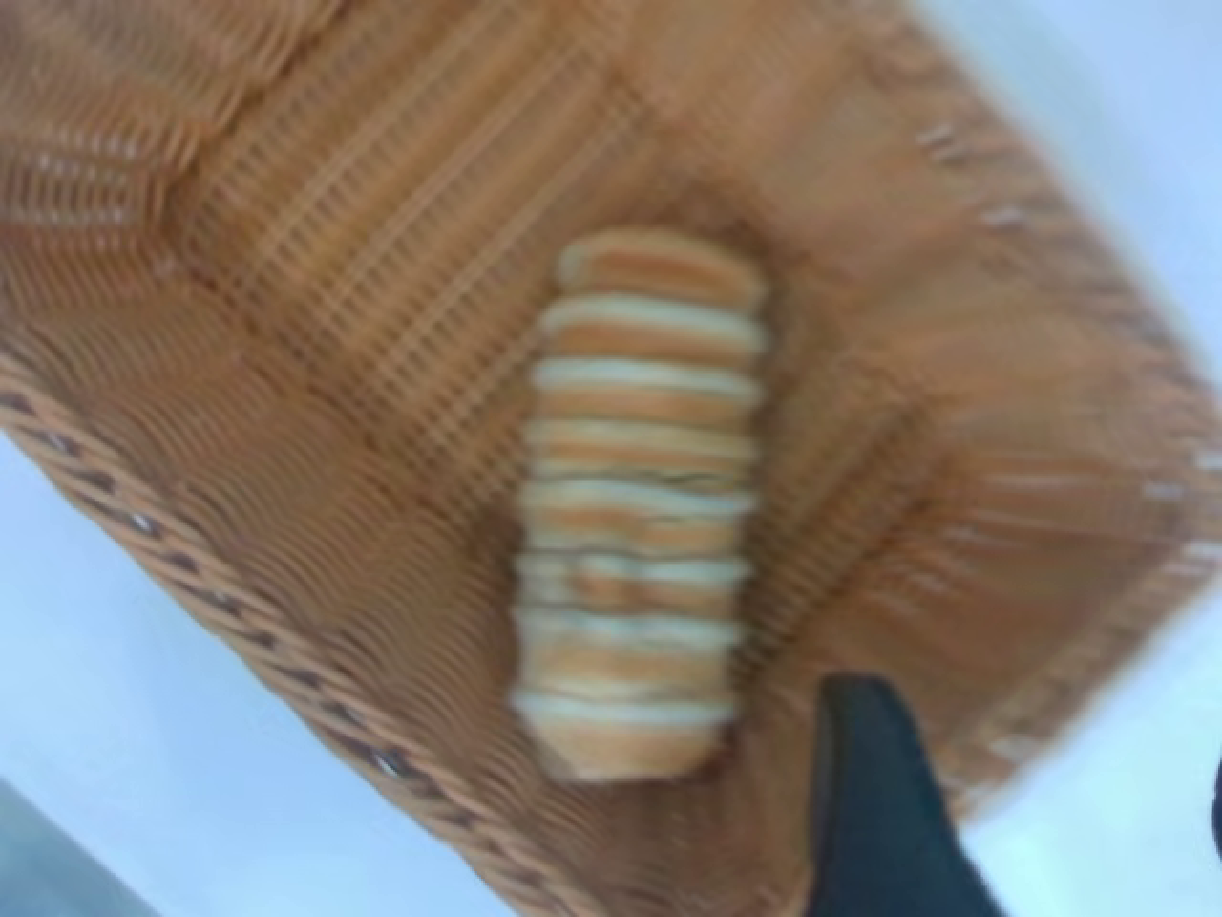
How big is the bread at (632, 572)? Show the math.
Physical span ≈ 14.6 cm
Edge pixels: (617, 781), (657, 230)
Apparent span = √((657 - 617)² + (781 - 230)²) = 552 px
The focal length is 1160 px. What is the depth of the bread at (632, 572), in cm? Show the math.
Depth = focal length · physical span / apparent span = 1160 · 14.6 / 552 = 30.7 cm
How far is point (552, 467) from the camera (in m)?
0.308
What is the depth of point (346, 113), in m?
0.332
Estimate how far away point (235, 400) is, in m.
0.316
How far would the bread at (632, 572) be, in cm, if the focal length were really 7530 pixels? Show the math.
Depth = focal length · physical span / apparent span = 7530 · 14.6 / 552 = 199.2 cm
